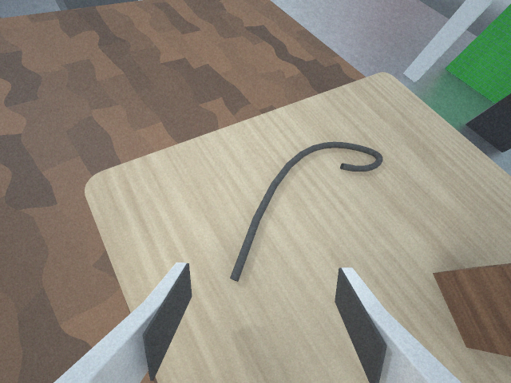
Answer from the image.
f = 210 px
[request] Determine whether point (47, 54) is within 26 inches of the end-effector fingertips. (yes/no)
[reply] Yes.
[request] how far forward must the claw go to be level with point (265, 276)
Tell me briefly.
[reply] 1.5 inches in the pointing direction.
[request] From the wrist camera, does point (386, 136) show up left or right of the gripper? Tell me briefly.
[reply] Hmm, right.
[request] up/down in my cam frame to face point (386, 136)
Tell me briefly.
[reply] Looks like up.
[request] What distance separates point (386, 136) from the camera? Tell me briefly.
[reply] Maybe 9.7 inches.
